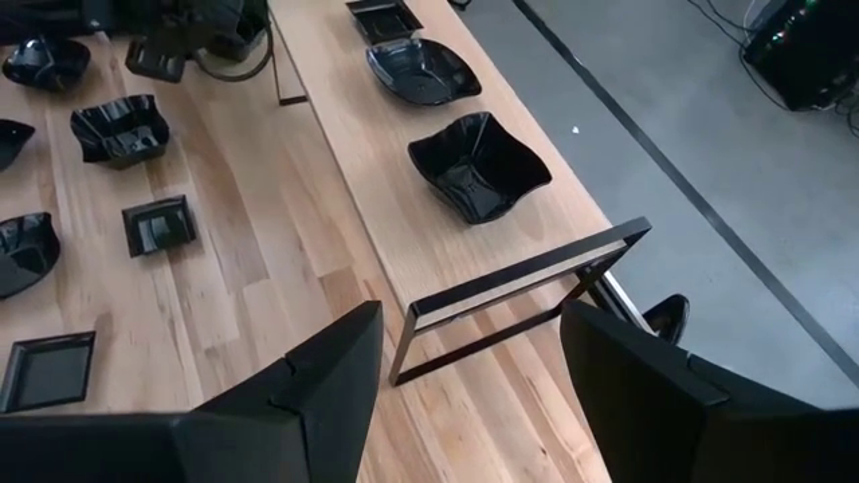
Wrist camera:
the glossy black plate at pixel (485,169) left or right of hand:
Right
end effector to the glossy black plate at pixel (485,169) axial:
0.263 metres
